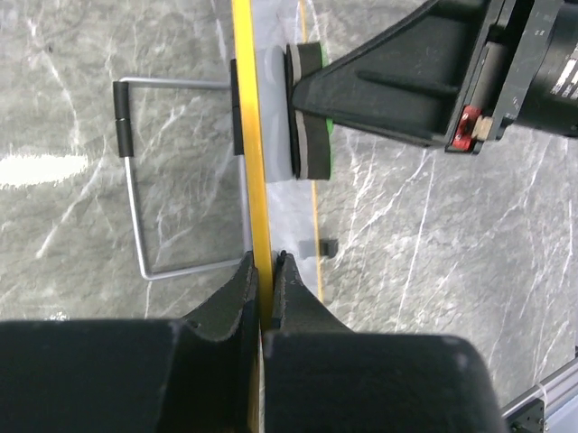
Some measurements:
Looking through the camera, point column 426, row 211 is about 0.431 m away.
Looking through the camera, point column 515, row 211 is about 0.524 m away.
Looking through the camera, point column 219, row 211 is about 0.306 m away.
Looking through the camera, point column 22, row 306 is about 0.244 m away.
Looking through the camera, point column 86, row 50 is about 0.248 m away.
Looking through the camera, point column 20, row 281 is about 0.242 m away.
